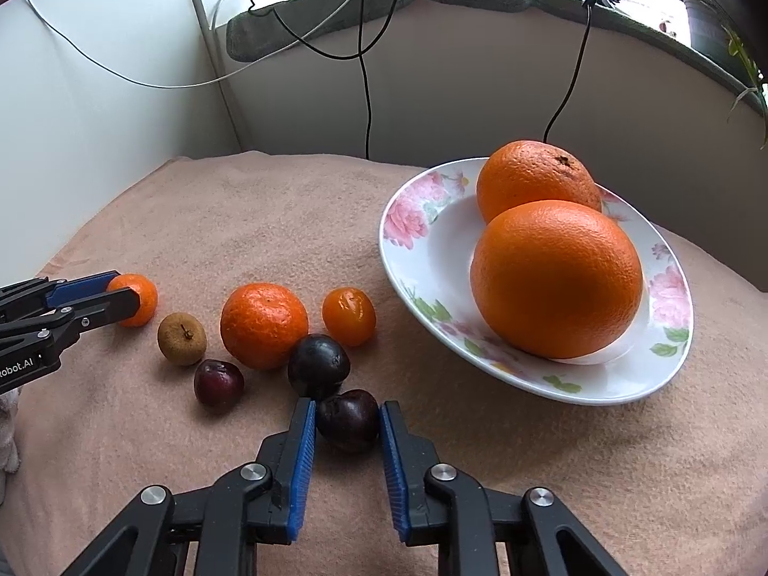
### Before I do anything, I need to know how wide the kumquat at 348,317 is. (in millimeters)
approximately 23 millimeters

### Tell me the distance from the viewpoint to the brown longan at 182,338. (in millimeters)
approximately 150 millimeters

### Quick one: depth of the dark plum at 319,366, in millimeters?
approximately 125 millimeters

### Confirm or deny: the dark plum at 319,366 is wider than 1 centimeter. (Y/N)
Y

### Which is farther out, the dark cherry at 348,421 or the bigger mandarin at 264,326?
the bigger mandarin

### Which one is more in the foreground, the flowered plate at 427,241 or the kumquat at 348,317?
the kumquat

